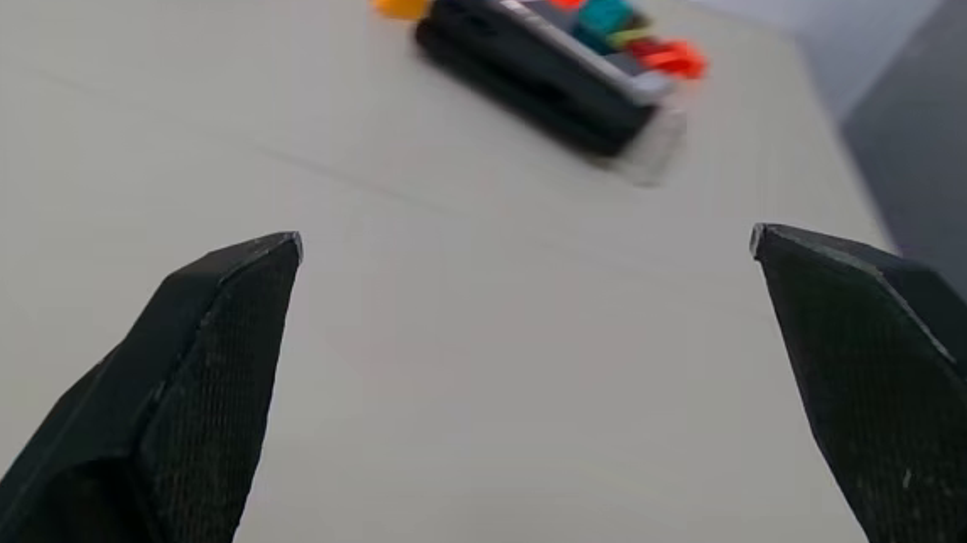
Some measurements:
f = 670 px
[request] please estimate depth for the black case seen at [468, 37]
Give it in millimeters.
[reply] 405 mm.
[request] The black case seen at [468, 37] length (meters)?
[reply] 0.148 m.
